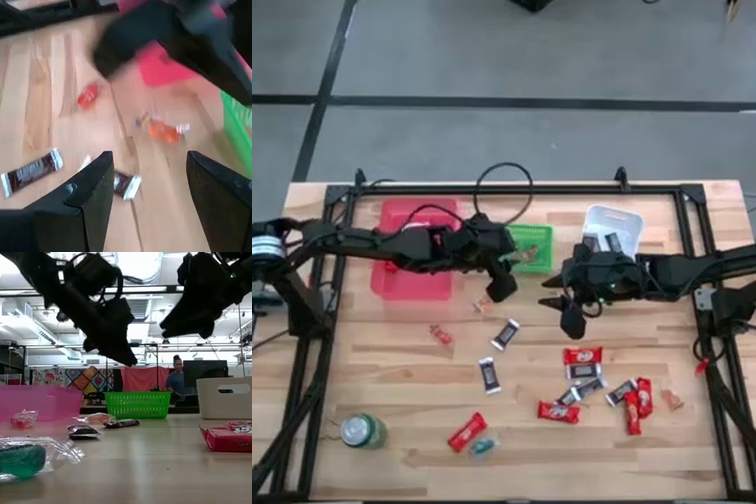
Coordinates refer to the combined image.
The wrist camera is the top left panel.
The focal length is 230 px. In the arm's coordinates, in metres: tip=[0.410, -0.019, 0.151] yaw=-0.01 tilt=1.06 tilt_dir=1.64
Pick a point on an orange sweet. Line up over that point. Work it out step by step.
Orange sweet: at (163, 129)
Going straight down, the gripper lands at: (167, 241)
Gap right in the picture ≈ 0.008 m
Gap up in the picture ≈ 0.134 m
Picture right, in the arm's axes = (cos(yaw), sin(yaw)) = (cos(-0.01), sin(-0.01)) = (1.000, -0.010)
Picture up, in the arm's axes = (-sin(yaw), cos(yaw)) = (0.010, 1.000)
Move = gap right × picture right + gap up × picture up = 0.008 × (1.000, -0.010) + 0.134 × (0.010, 1.000) = (0.009, 0.134) m
Goal = tip + move = (0.410, -0.019) + (0.009, 0.134) = (0.419, 0.115) m
Length of the move = √(0.009² + 0.134²) = 0.134 m
Lined up before the move (within 0.02 m)? 0.134 ≥ 0.02, so no
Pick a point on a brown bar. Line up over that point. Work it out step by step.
Brown bar: at (32, 171)
Going straight down, the gripper lands at: (167, 241)
Gap right in the picture ≈ -0.161 m
Gap up in the picture ≈ 0.081 m
Picture right, in the arm's axes = (cos(yaw), sin(yaw)) = (cos(-0.01), sin(-0.01)) = (1.000, -0.010)
Picture up, in the arm's axes = (-sin(yaw), cos(yaw)) = (0.010, 1.000)
Move = gap right × picture right + gap up × picture up = -0.161 × (1.000, -0.010) + 0.081 × (0.010, 1.000) = (-0.160, 0.083) m
Goal = tip + move = (0.410, -0.019) + (-0.160, 0.083) = (0.250, 0.064) m
Length of the move = √((-0.160)² + 0.083²) = 0.180 m
Lined up before the move (within 0.02 m)? 0.180 ≥ 0.02, so no
